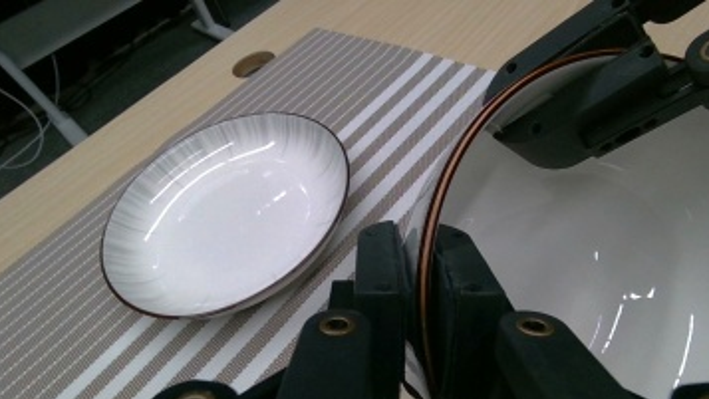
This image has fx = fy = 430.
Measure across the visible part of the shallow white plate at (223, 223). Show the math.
Real size ~ 17.7 cm
Edge pixels: (105, 278), (347, 157)
Apparent size = sqrt((347 - 105)**2 + (278 - 157)**2) = 271 px
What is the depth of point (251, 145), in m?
0.356
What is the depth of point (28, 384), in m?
0.280
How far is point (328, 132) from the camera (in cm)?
31.4
